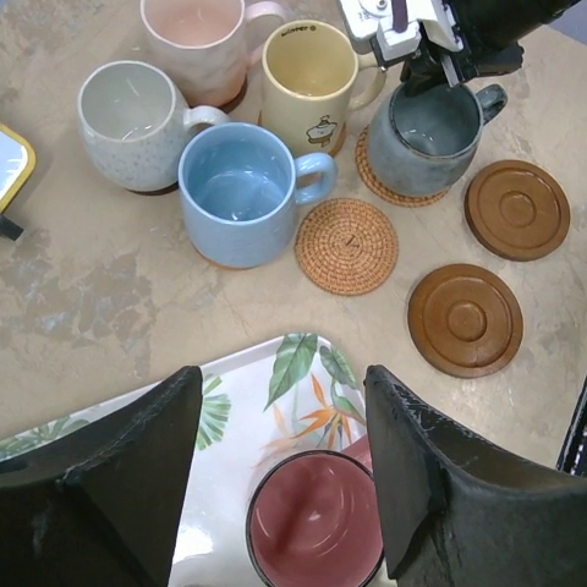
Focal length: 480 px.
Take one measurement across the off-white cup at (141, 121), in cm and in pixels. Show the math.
True size ≈ 9.7 cm
Endpoints: (105, 177), (170, 80)
Size in the image = sqrt((170 - 105)^2 + (177 - 80)^2) = 117 px
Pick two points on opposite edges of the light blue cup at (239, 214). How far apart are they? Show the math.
True size ≈ 11.9 cm
Endpoints: (219, 263), (273, 134)
Size in the image = sqrt((273 - 219)^2 + (263 - 134)^2) = 140 px
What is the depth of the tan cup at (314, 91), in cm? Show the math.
True size ≈ 8.7 cm
Endpoints: (263, 54), (346, 115)
Size in the image = sqrt((346 - 263)^2 + (115 - 54)^2) = 103 px
Depth = focal length * true size / size in the image = 480 * 8.7 / 103 = 40.5 cm
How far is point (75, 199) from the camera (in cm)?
44.8
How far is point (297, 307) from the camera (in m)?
0.443
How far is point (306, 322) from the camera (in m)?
0.440
